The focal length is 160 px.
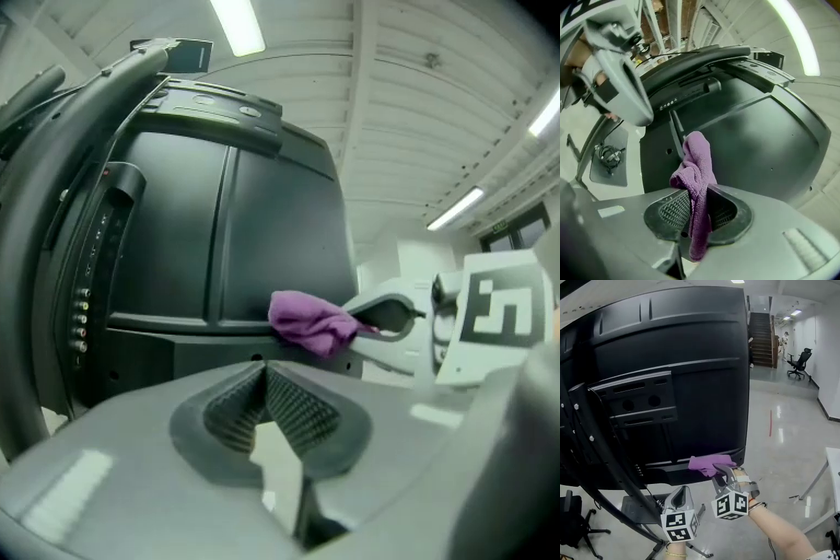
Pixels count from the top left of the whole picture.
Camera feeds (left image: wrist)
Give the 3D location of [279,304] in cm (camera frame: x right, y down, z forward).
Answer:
(0.0, 2.4, 16.1)

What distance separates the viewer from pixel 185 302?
0.17 m

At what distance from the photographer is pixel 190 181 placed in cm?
19.6

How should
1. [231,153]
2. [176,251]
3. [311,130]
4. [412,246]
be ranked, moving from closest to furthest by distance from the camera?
[176,251] < [231,153] < [311,130] < [412,246]

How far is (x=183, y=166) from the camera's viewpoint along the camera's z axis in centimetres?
19.4

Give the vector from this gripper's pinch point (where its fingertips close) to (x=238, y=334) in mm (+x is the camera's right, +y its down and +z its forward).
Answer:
(-42, 11, 74)

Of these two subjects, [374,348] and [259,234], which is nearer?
[374,348]

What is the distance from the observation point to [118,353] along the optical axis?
0.12m

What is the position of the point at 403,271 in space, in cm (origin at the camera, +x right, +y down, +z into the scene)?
(221.9, -14.2, 266.4)

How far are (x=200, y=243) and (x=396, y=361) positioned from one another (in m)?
0.23

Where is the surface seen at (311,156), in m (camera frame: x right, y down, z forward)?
(0.084, -0.293, 0.341)

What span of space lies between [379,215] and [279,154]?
3.21m

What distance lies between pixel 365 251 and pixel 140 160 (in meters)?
4.48

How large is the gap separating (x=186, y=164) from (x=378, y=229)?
391.4 centimetres

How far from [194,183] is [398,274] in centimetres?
343.4

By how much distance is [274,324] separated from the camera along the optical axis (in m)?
0.17

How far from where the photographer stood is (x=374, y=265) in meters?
3.58

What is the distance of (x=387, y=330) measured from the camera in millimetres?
179

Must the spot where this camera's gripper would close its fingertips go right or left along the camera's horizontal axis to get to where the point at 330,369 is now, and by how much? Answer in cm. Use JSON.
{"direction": "right", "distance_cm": 7.7}

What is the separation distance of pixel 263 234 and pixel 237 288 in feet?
0.29

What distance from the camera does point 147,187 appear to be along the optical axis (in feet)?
0.54

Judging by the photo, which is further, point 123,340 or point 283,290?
point 283,290

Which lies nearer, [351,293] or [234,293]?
[234,293]

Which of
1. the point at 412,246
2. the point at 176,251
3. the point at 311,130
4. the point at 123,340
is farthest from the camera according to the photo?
the point at 412,246

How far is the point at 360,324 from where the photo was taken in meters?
0.17

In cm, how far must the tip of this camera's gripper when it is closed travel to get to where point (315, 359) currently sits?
11.9

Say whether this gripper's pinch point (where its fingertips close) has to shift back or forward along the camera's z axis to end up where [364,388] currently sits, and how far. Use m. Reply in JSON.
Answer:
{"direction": "back", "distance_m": 0.049}
